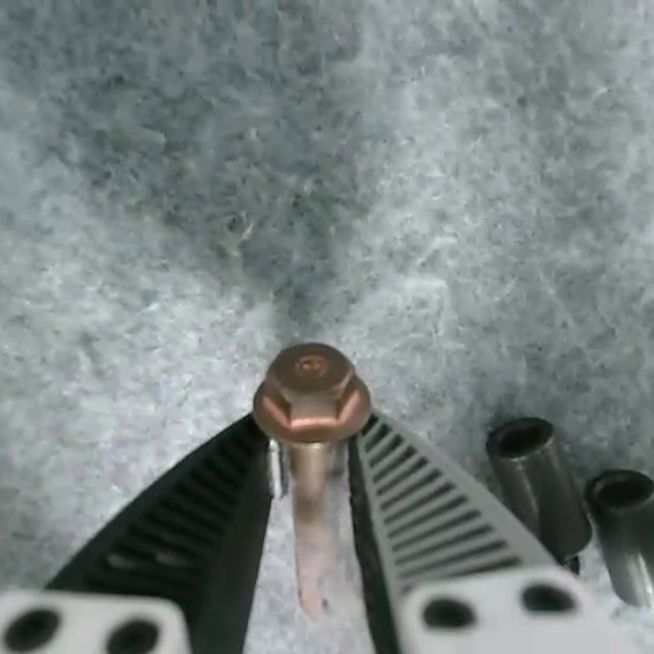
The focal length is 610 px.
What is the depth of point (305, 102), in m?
0.141
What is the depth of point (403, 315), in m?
0.155
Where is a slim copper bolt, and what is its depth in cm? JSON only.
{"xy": [311, 398], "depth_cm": 10.6}
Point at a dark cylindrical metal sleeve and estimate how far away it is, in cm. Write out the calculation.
Location: (621, 496)
Opposite edges: (615, 470), (649, 604)
Size in pixels = √((649 - 615)² + (604 - 470)²) = 138 px
Actual size ≈ 3.7 cm
Depth = focal length · actual size / size in pixels = 610 · 3.7 / 138 = 16.4 cm
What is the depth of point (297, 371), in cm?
11.0
